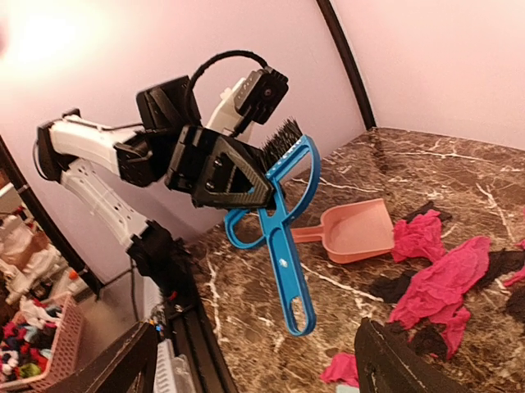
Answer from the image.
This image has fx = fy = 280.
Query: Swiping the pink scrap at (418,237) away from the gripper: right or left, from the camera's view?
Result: right
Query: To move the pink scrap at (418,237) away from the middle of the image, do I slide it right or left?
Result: right
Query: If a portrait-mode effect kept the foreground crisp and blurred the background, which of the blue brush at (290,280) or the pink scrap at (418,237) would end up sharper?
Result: the blue brush
